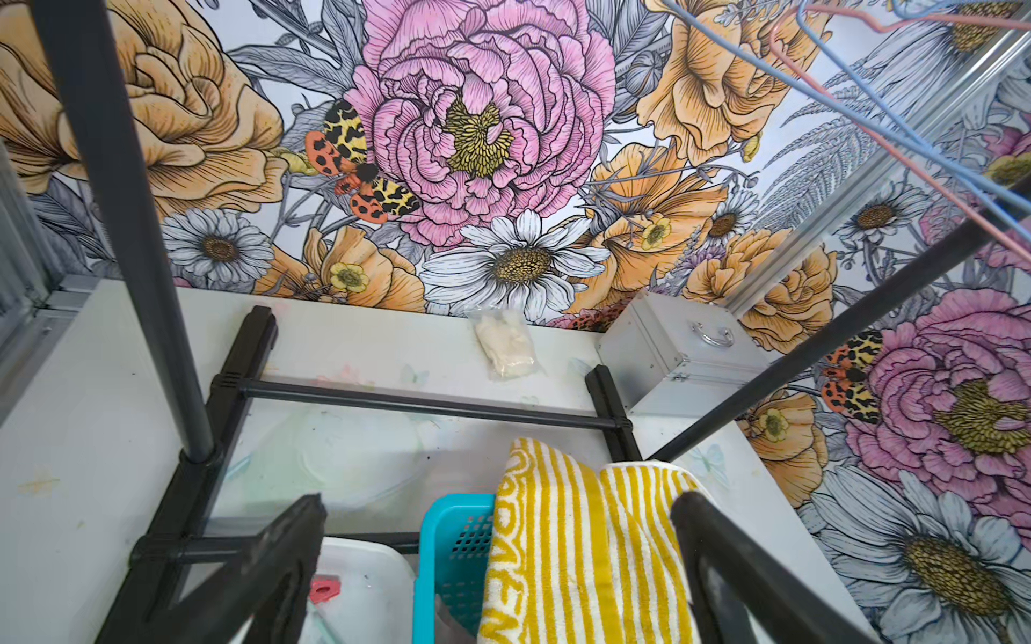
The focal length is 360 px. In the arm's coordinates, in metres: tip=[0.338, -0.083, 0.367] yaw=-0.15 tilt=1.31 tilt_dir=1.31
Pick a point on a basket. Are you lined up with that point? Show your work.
Basket: pixel (459, 517)
Where the gripper would land, going straight down: below the image
Offset right in the image: about 0.067 m
Offset up in the image: about 0.093 m
Image right, in the arm's axes = (cos(yaw), sin(yaw)) = (cos(-0.15), sin(-0.15)) = (0.989, -0.149)
Image up, in the arm's axes = (-sin(yaw), cos(yaw)) = (0.149, 0.989)
Move = offset right * image right + offset up * image up = 0.067 * (0.989, -0.149) + 0.093 * (0.149, 0.989) = (0.080, 0.082) m
Target = tip + move = (0.338, -0.083) + (0.080, 0.082) = (0.418, -0.001) m
Distance to move = sqrt(0.080^2 + 0.082^2) = 0.115 m
Lined up (within 0.02 m)? 0.115 >= 0.02, so no
